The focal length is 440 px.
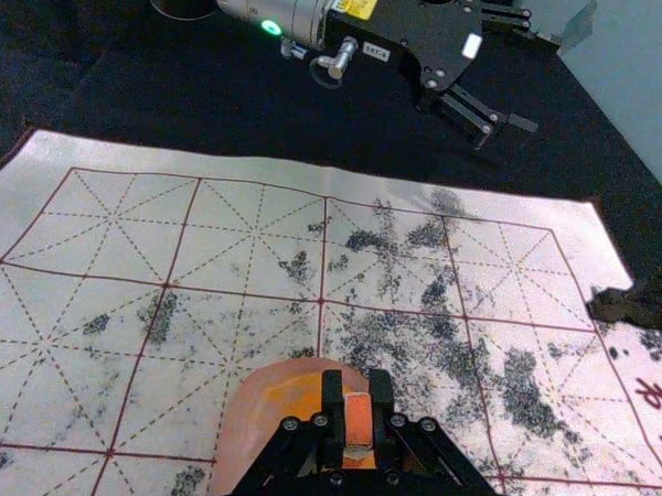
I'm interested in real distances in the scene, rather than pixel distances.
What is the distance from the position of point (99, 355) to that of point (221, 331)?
66mm

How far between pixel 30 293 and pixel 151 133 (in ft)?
0.561

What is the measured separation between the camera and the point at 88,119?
0.373 m

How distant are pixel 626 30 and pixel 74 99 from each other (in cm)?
62.0

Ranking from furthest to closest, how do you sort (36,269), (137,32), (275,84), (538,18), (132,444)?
1. (538,18)
2. (137,32)
3. (275,84)
4. (36,269)
5. (132,444)

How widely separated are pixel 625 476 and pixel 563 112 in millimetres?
422

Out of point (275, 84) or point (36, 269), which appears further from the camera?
point (275, 84)

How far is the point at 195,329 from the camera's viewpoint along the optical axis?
25.8 centimetres

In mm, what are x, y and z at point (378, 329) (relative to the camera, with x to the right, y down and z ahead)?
(31, 52, 278)

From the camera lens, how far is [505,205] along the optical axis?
38.2 cm

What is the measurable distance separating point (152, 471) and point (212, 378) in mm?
52

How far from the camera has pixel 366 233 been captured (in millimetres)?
332

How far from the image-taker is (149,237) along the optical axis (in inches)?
11.68

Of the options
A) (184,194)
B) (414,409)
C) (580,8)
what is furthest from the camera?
(580,8)

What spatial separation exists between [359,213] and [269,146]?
0.347ft

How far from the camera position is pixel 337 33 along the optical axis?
0.277 metres

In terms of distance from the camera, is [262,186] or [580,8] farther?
[580,8]

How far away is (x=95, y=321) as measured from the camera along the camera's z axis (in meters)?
0.251

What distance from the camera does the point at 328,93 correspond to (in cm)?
45.8

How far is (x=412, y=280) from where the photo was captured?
1.012ft

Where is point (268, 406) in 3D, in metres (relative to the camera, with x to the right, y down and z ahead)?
(-0.032, 0.081, 0.224)

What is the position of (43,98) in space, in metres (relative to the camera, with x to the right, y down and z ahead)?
(-0.518, -0.270, 0.779)

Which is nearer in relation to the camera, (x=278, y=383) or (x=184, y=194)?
(x=278, y=383)
